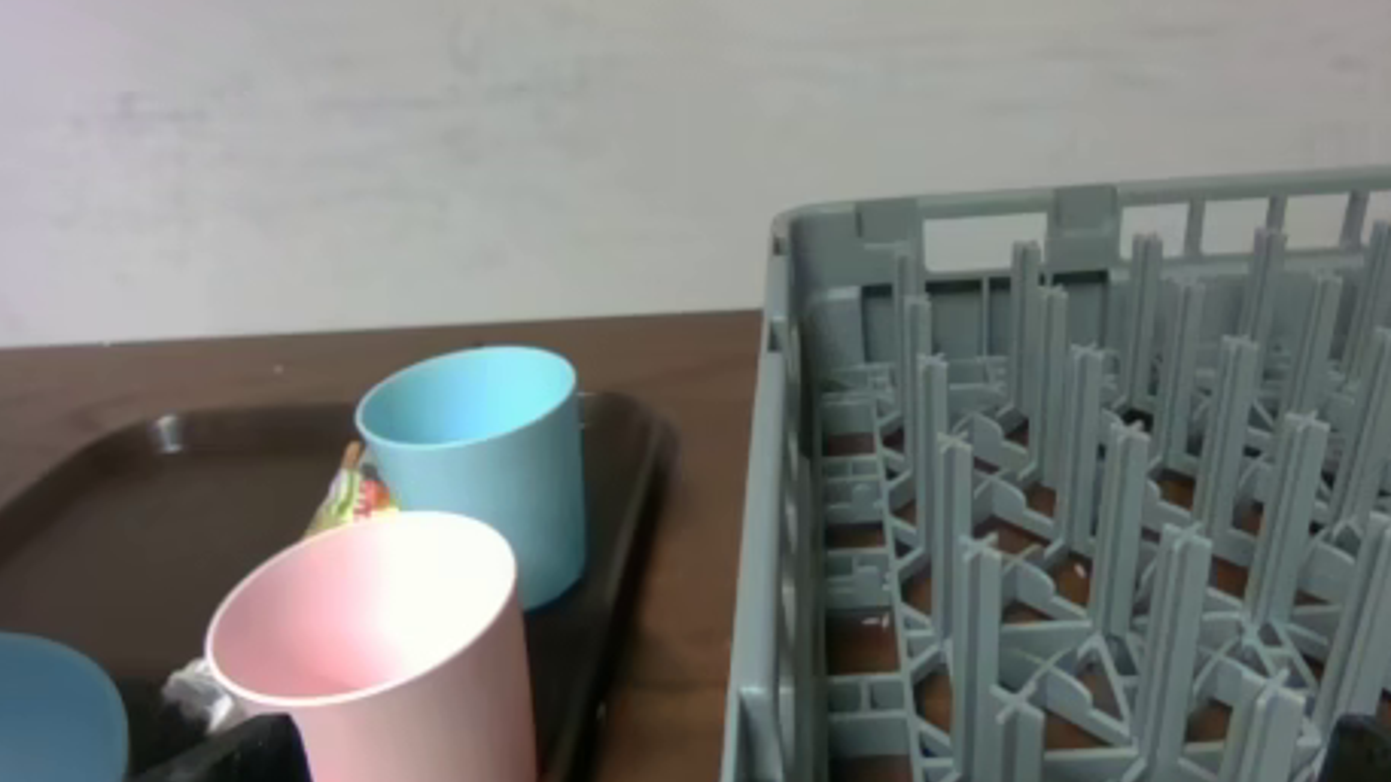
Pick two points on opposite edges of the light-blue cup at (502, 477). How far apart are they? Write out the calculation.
Physical size ≈ 6.5 cm
Edges: (389, 486), (580, 472)
Apparent size = √((580 - 389)² + (486 - 472)²) = 192 px
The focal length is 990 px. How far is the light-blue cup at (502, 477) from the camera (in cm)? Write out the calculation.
Depth = focal length · physical size / apparent size = 990 · 6.5 / 192 = 33.5 cm
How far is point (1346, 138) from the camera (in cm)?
56.0
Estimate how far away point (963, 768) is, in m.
0.283
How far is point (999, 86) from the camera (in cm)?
55.3
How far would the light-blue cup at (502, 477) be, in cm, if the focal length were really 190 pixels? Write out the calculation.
Depth = focal length · physical size / apparent size = 190 · 6.5 / 192 = 6.4 cm
